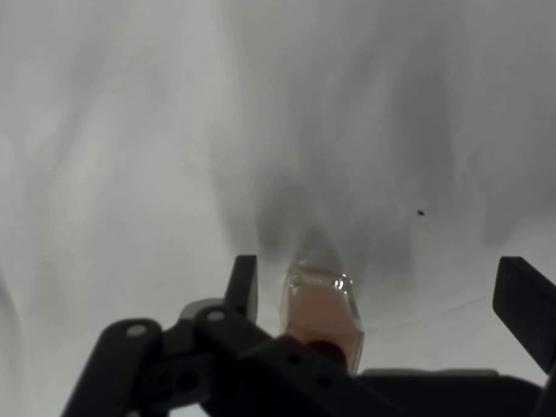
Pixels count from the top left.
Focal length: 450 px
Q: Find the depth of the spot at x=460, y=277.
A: 19.0 centimetres
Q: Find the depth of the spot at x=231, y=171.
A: 17.8 centimetres
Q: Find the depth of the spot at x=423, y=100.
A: 16.7 centimetres
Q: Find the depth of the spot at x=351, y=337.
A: 15.0 centimetres
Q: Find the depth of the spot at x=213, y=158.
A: 17.7 centimetres
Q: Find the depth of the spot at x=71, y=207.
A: 18.6 centimetres
